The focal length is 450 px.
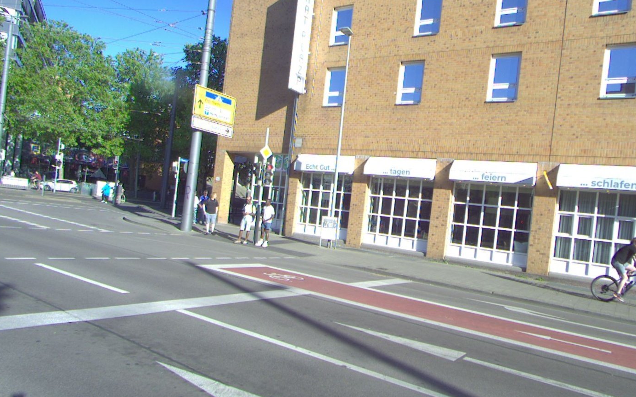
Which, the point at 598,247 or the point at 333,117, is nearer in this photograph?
the point at 598,247

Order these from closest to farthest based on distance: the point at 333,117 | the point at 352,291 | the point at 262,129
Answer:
the point at 352,291 < the point at 333,117 < the point at 262,129

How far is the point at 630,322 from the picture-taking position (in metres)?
9.57

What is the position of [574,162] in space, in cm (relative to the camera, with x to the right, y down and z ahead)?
(876, -119, 1475)

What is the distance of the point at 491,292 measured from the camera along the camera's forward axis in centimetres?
1156

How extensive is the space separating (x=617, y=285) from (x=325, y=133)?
13524 millimetres

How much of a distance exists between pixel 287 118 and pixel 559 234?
13.5m

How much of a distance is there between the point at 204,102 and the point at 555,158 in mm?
14355

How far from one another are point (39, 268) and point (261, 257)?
262 inches

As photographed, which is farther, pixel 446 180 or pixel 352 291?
pixel 446 180

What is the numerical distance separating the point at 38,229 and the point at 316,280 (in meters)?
9.44

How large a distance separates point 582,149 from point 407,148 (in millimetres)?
6639

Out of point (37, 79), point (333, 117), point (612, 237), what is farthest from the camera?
point (37, 79)

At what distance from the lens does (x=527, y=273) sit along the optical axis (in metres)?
15.3

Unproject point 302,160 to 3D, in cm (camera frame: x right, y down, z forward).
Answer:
(-68, -170, 2160)

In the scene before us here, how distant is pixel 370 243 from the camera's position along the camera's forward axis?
19.5 meters

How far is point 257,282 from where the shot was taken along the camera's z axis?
9429 millimetres

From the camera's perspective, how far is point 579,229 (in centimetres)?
1478

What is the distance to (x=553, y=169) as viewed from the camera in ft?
49.6

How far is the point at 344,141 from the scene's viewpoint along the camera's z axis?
20.5 m

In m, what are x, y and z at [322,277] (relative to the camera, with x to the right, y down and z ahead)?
(0.13, 1.91, 11.32)

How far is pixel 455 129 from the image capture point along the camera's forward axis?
17442mm

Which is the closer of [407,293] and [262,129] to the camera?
[407,293]
